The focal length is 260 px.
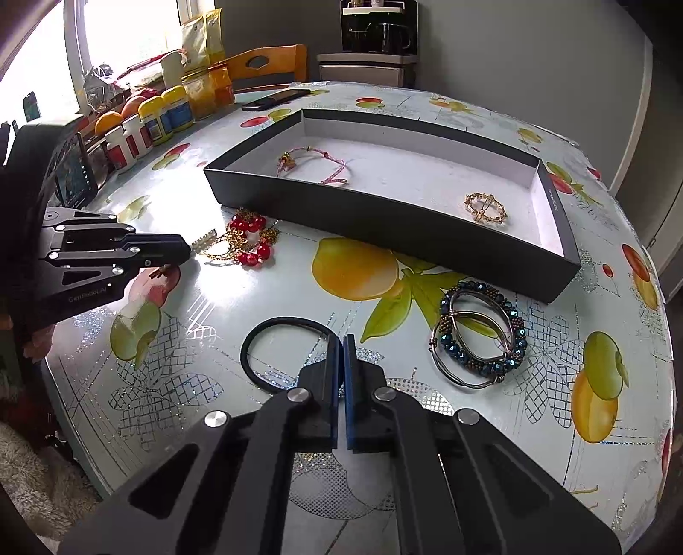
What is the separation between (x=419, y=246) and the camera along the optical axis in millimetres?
160

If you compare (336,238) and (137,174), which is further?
(137,174)

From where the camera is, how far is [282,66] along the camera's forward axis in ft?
2.01

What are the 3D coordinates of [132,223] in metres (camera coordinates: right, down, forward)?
(-0.236, -0.066, 0.229)

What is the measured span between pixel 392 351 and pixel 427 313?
0.03 metres

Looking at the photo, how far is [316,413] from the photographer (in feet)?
0.23

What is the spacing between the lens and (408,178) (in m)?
0.23

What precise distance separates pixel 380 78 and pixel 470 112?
0.67 meters

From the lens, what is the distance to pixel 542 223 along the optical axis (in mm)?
176

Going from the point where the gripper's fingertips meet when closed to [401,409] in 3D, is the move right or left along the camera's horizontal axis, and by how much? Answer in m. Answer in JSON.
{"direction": "right", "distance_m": 0.017}

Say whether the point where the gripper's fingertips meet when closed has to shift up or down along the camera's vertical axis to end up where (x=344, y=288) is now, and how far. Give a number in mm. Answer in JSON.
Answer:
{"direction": "up", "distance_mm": 32}

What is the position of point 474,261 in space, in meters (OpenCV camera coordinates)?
(0.085, -0.012, 0.147)

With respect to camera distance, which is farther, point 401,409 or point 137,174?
point 137,174

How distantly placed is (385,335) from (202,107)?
0.64 meters

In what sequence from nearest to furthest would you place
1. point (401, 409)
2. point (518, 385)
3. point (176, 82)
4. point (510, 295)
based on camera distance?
point (401, 409)
point (518, 385)
point (510, 295)
point (176, 82)

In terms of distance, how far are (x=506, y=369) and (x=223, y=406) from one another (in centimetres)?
14.8

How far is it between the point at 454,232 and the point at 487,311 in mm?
53

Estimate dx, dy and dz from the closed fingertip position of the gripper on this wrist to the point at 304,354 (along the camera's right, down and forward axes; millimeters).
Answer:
(-19, 2, 4)

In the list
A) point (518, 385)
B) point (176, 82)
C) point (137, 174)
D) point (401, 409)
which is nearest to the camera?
point (401, 409)

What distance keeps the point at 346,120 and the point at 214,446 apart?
1.058ft

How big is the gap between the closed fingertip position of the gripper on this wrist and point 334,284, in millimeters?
47

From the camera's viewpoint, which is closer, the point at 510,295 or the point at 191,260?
the point at 510,295

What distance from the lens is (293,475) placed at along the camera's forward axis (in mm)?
94

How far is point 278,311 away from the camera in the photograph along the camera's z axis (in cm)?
15.1

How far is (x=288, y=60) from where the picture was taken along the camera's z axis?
0.59 metres

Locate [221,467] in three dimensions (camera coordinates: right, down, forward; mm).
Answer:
(-29, 46, 48)

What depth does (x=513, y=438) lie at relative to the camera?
9.4 cm
